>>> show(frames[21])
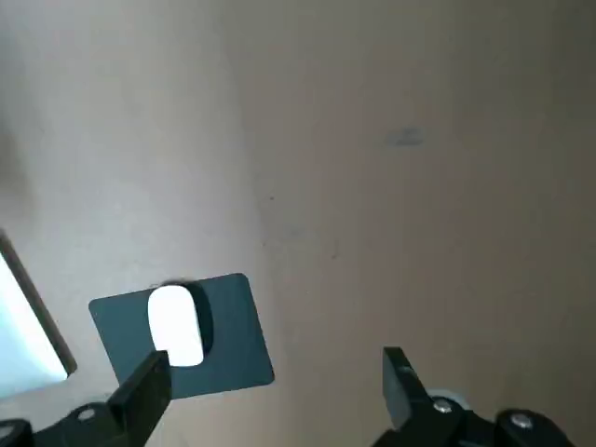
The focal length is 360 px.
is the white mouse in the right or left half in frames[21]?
left

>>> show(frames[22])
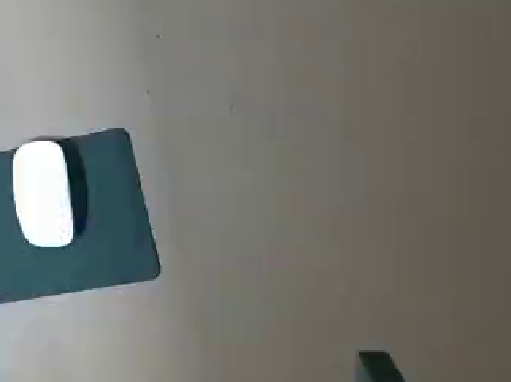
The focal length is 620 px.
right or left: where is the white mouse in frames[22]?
left

